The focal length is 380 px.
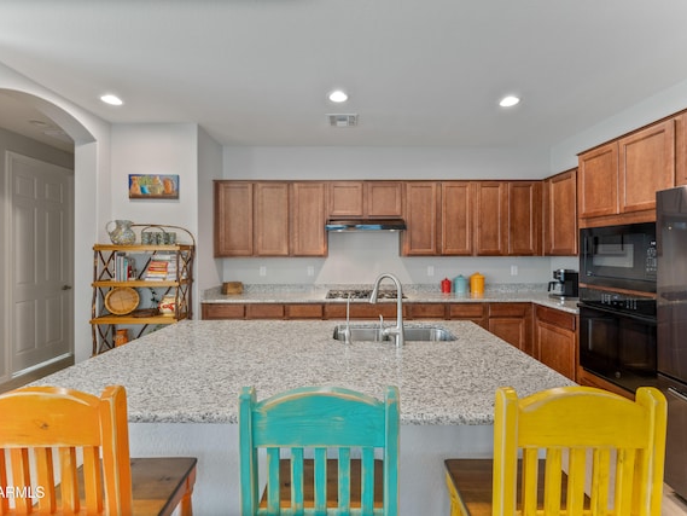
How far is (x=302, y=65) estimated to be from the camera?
2469 mm

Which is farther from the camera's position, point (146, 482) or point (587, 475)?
point (587, 475)

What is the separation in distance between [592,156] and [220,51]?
284cm

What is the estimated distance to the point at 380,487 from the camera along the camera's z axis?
1.18 metres

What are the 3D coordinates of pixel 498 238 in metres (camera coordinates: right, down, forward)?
(1.69, -0.21, 4.20)

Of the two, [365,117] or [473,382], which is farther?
[365,117]

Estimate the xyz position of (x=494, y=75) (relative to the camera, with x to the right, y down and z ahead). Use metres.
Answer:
(1.03, -1.24, 2.61)

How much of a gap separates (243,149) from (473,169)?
266 cm

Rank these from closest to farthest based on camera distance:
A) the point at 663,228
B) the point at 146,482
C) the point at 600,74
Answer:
the point at 146,482, the point at 663,228, the point at 600,74

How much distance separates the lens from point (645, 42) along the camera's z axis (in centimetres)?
221

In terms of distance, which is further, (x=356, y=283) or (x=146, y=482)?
(x=356, y=283)

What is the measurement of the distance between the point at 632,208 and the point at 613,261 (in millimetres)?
384

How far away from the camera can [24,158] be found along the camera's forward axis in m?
4.06

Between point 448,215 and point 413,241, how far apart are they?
1.55ft

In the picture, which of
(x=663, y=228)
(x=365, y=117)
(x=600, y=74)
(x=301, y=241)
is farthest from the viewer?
(x=301, y=241)

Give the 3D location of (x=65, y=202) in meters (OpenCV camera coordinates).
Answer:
(-3.36, -0.67, 4.65)

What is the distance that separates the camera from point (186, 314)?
3565 mm

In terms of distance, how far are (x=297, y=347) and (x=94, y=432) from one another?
101 centimetres

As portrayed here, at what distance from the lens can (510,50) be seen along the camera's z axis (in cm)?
227

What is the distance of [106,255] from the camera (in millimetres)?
3544

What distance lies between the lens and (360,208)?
420 cm

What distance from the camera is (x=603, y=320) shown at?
2.79 meters

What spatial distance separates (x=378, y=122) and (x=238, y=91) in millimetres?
1283
